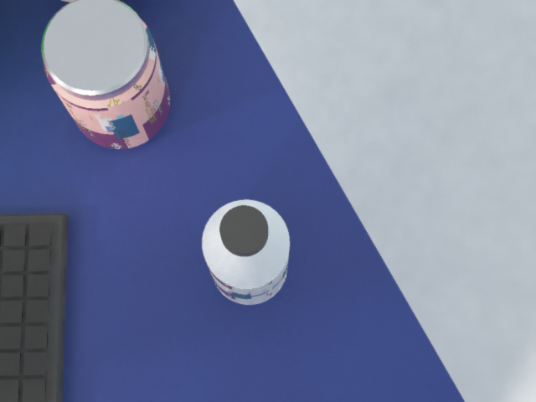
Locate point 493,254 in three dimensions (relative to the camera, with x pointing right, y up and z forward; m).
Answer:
(0.334, -0.079, 1.367)

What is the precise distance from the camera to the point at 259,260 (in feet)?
1.916

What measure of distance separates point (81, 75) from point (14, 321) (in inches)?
7.60

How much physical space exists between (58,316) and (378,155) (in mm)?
808

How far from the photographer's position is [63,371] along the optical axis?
0.681 m

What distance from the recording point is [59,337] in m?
0.676

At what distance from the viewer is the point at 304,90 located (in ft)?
4.685

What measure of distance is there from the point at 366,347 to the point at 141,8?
325 mm

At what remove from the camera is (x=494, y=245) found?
136.9cm

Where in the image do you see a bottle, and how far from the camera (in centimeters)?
[247, 251], 56.2 centimeters

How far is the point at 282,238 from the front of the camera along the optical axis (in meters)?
0.599

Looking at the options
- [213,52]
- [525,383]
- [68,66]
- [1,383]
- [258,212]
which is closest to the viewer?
[258,212]

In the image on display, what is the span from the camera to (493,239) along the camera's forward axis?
1.372 meters

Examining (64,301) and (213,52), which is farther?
(213,52)

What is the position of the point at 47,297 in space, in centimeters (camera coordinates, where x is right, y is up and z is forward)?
(-16.3, -7.1, 68.2)

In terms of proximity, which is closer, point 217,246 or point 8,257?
point 217,246

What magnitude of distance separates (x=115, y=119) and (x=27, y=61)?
0.447 ft

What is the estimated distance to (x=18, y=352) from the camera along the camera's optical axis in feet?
2.208
